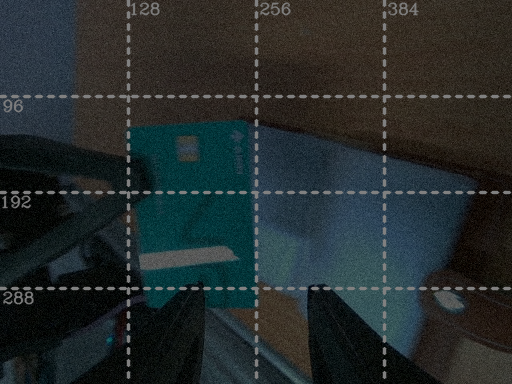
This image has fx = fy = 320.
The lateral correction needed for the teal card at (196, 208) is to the left.
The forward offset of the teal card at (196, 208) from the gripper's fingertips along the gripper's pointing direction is 4.9 cm.
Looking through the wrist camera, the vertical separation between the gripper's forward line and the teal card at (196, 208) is 0.5 cm up.
